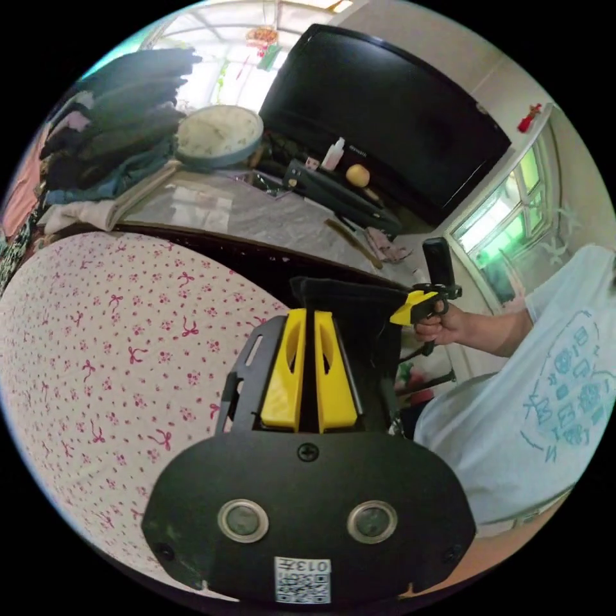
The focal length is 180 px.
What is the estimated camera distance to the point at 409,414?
482 millimetres

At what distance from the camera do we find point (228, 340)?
0.25m

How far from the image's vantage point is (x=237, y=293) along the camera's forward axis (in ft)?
0.97

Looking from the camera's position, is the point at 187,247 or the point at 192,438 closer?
the point at 192,438

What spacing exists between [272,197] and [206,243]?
29.2cm

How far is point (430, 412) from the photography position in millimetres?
395

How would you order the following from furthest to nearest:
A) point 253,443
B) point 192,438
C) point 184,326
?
1. point 184,326
2. point 192,438
3. point 253,443

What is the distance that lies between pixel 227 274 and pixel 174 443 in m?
0.28

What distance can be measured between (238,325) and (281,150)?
76.4 centimetres

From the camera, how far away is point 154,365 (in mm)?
179

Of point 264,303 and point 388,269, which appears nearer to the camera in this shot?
point 264,303

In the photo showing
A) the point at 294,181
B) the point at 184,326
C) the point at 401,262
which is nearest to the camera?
the point at 184,326

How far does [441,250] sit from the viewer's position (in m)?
0.23

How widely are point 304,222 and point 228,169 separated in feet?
1.17

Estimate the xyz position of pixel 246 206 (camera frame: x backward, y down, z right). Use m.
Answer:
(-0.409, -0.279, -0.170)

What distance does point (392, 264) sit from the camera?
0.63m

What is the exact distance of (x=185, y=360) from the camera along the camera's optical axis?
0.20 m

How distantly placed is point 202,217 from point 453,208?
3.482ft

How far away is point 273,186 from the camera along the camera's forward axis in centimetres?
54.0

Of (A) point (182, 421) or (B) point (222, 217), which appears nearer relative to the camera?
(A) point (182, 421)

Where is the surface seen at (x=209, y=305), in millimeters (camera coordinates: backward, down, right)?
(-262, -13, -161)

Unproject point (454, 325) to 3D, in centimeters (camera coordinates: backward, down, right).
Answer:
(-27.0, 2.3, 26.3)

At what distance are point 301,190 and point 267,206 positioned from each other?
0.22 meters
